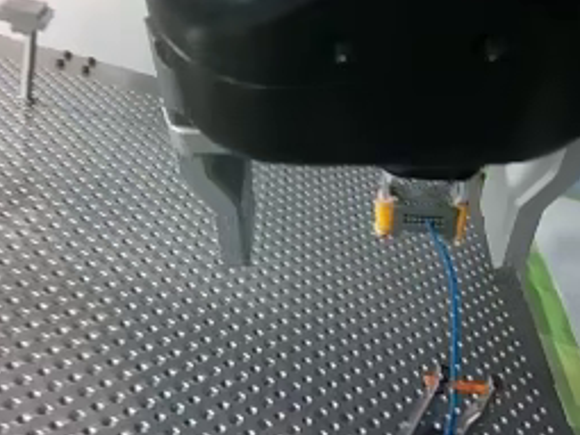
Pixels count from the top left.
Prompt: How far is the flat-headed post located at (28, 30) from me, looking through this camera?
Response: Approximately 26.5in

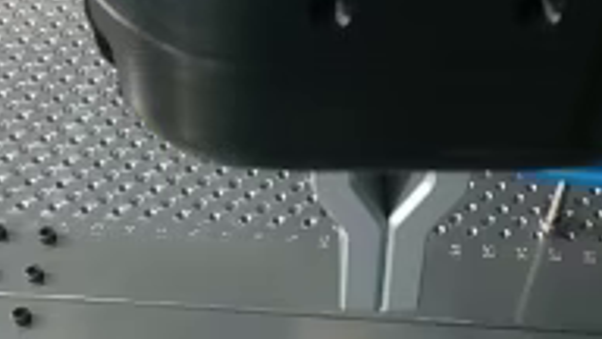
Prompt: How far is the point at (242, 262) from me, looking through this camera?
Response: Approximately 22.2in

